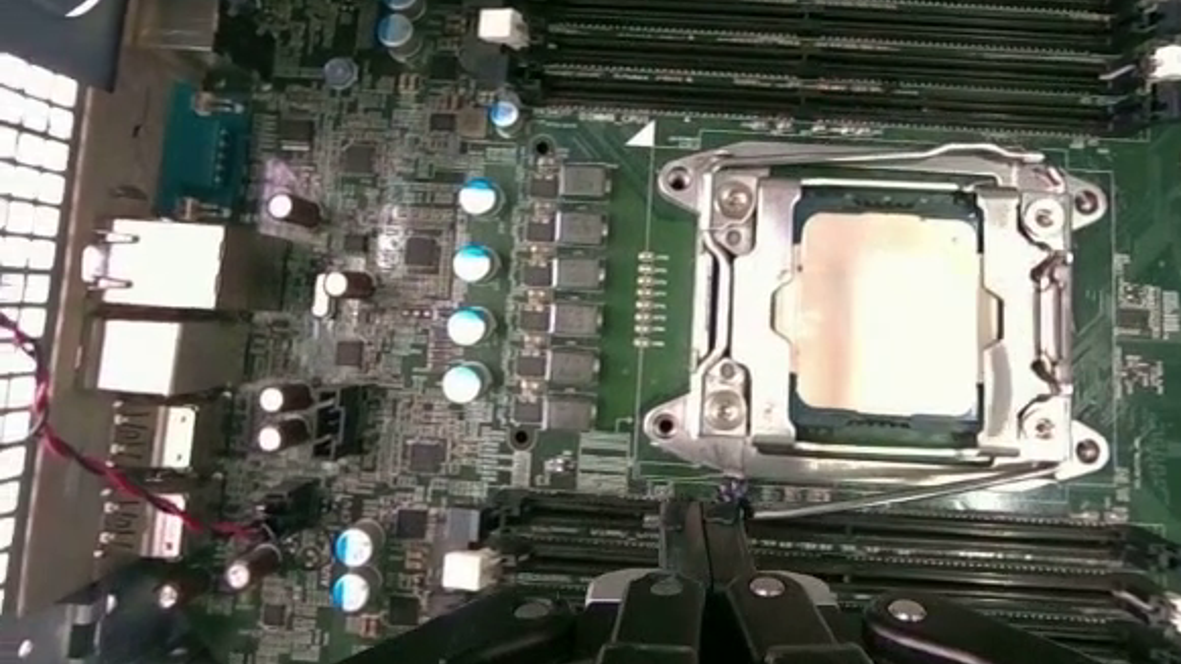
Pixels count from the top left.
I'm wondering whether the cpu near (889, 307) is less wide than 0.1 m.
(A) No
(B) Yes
(B) Yes

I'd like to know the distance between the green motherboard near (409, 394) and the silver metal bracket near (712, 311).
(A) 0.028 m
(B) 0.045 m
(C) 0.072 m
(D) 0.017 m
(C) 0.072 m

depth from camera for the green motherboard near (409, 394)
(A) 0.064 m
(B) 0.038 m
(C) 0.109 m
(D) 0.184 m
(D) 0.184 m

